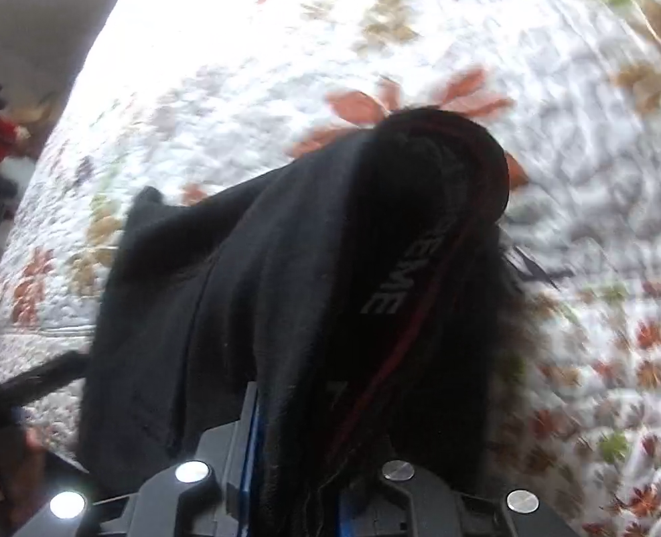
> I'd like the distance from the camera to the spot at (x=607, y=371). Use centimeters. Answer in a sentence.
Along the camera's viewing axis, the spot at (x=607, y=371) is 13.7 centimeters out.
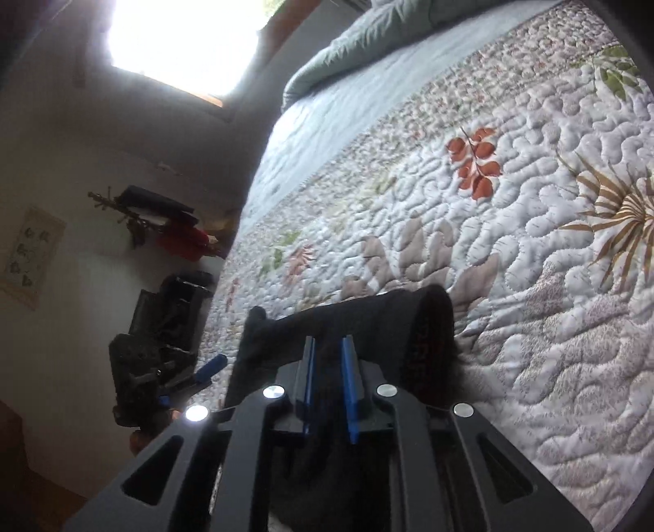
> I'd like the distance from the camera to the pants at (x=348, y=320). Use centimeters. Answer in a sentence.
Along the camera's viewing axis, the pants at (x=348, y=320) is 15.5 centimeters out.
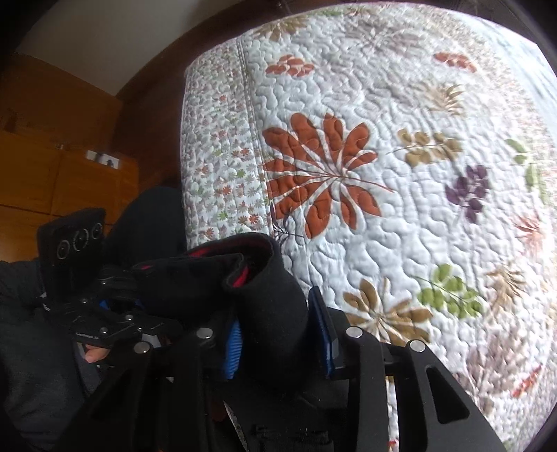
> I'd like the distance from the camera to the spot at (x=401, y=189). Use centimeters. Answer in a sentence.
Along the camera's viewing axis, the spot at (x=401, y=189) is 21.8 centimeters out.
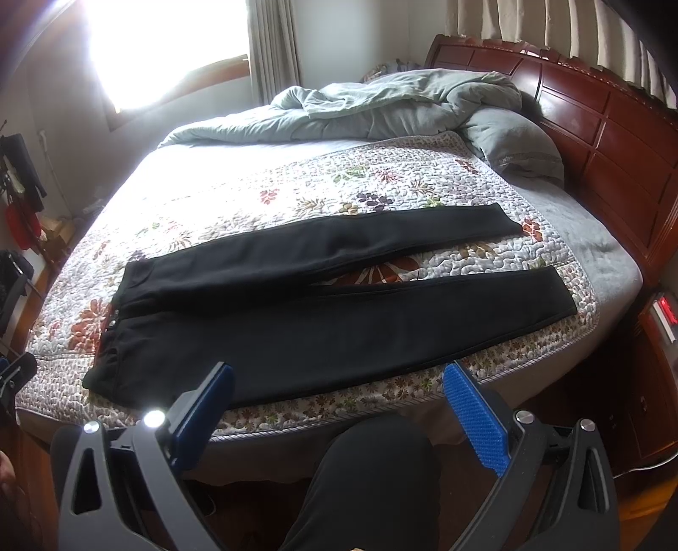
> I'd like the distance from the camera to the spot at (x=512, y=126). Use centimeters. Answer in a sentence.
Along the camera's viewing axis, the spot at (x=512, y=126) is 58.4 centimeters out.
